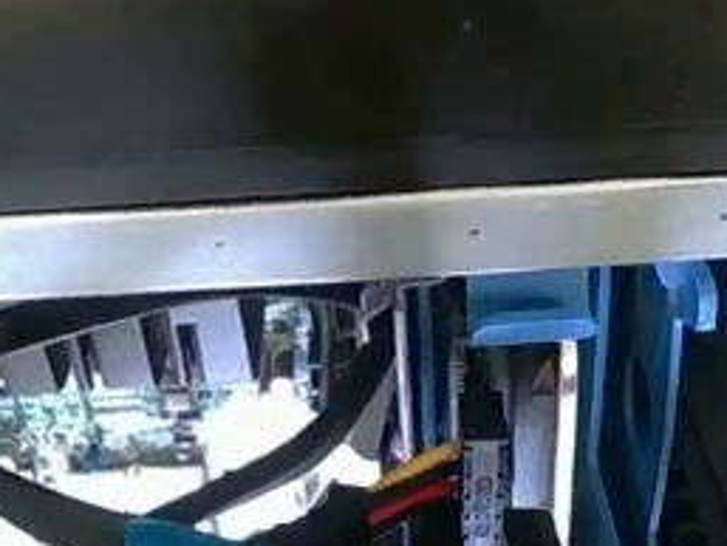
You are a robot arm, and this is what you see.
delta depth the point at (89, 482) vs the point at (188, 154)? No need to be exact. about 235 mm
Depth reading at the point at (349, 205)? No need to be exact. about 122 mm
distance from the point at (89, 482) to the point at (188, 154)? No need to be exact. about 256 mm
